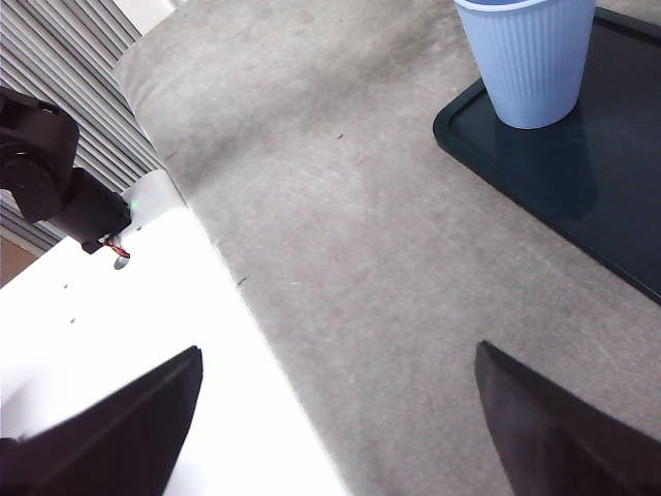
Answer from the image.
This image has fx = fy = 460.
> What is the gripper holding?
Nothing
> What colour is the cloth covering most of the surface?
Grey
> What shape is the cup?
The cup is round and narrows towards its base.
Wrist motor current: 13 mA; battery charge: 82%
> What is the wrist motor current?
The wrist motor current is 13 mA.
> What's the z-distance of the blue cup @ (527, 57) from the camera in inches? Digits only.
10.9
